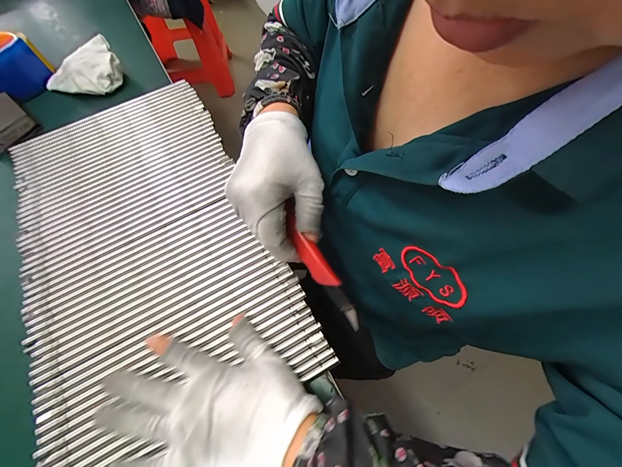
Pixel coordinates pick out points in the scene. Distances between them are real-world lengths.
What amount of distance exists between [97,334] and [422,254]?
29.5cm

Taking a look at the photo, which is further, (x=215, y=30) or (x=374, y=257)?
(x=215, y=30)

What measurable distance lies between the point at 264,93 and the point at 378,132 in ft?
0.393

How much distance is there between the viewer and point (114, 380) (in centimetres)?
24.1

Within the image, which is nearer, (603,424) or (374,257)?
(603,424)

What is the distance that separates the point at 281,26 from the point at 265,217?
0.223 m

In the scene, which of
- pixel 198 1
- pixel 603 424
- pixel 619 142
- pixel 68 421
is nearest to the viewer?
pixel 619 142

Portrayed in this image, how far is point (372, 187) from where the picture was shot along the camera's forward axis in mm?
194

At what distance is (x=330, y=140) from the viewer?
0.234 metres

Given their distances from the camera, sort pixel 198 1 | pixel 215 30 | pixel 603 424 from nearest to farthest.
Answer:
pixel 603 424, pixel 198 1, pixel 215 30

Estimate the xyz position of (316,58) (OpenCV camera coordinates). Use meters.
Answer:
(0.006, -0.186, 0.294)

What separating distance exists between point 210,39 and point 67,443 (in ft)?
5.168

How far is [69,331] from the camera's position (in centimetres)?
26.2

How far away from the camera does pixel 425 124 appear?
6.30 inches

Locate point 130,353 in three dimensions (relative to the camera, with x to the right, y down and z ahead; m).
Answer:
(-0.163, 0.108, 0.251)

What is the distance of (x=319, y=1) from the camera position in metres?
0.242

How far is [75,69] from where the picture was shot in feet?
1.262

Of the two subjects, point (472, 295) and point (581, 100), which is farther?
point (472, 295)

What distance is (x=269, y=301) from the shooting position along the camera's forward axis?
26.5 cm

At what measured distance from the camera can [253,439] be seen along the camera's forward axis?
18.2 centimetres

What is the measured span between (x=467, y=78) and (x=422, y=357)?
1.243 feet

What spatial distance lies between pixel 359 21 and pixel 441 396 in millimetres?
1047

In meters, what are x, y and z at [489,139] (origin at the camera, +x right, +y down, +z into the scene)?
(0.082, -0.043, 0.127)
